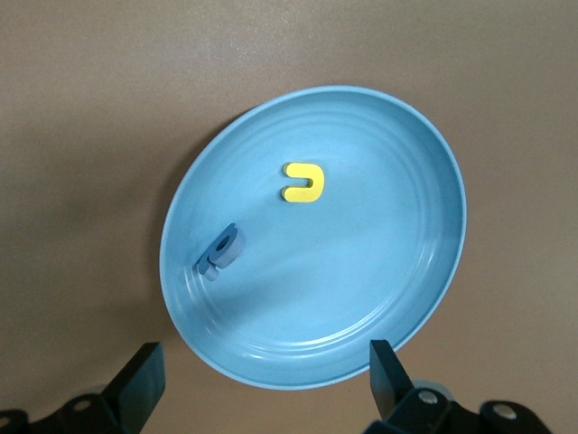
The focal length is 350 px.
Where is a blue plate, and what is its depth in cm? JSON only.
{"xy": [378, 299], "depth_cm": 25.6}
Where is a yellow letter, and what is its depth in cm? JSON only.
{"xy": [318, 183], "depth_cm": 21.0}
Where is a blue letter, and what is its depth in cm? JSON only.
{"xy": [221, 252], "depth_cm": 19.5}
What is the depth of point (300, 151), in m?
0.206
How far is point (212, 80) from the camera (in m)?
0.185
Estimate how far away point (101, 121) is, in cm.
17.5
